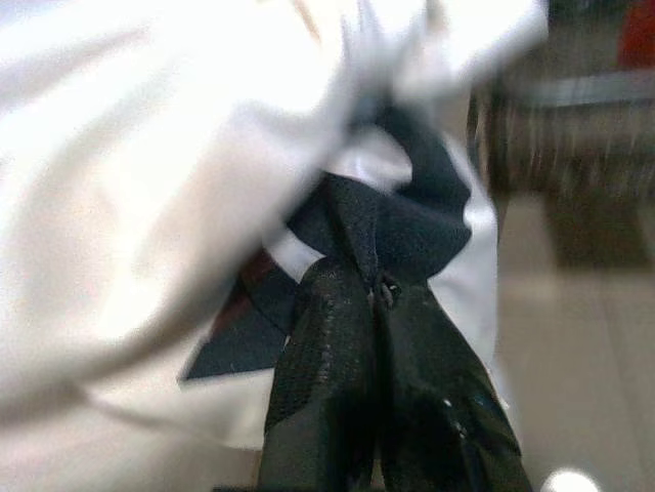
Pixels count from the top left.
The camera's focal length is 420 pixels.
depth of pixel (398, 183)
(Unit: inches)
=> 4.4 inches
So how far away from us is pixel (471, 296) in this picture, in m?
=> 0.117 meters
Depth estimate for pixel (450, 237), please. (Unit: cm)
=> 11.0 centimeters
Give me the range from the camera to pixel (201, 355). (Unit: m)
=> 0.090 meters
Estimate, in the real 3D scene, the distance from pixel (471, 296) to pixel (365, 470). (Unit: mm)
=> 69 millimeters
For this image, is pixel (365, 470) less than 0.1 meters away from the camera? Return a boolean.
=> true
